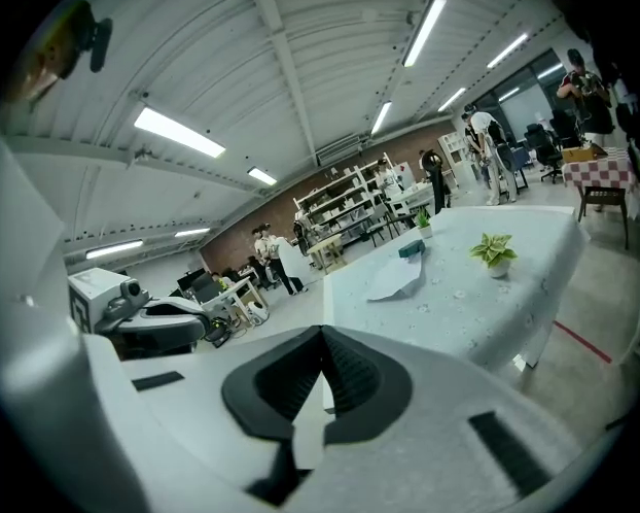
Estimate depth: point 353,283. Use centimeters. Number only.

56.0

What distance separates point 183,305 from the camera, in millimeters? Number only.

149

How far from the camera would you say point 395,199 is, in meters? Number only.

2.426

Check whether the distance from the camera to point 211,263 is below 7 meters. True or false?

true

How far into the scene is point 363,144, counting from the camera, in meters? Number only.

3.975

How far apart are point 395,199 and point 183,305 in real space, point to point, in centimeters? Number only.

290.7

